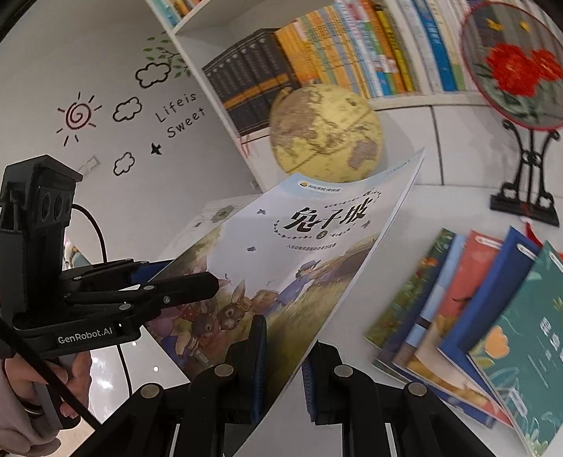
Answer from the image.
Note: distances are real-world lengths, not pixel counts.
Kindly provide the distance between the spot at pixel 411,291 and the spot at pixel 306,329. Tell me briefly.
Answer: Best guess: 23.7cm.
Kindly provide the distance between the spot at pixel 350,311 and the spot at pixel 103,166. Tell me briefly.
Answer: Best guess: 163.7cm.
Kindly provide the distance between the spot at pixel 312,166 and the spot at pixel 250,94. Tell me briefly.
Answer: Best guess: 32.9cm.
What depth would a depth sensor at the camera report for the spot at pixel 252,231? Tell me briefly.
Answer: I'd say 21.4cm.
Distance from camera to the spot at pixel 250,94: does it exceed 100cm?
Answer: No.
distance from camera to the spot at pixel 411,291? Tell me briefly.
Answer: Approximately 27.9cm.
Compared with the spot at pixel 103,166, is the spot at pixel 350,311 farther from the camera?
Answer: No.
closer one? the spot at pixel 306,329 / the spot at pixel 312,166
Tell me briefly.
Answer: The spot at pixel 306,329 is the nearer one.
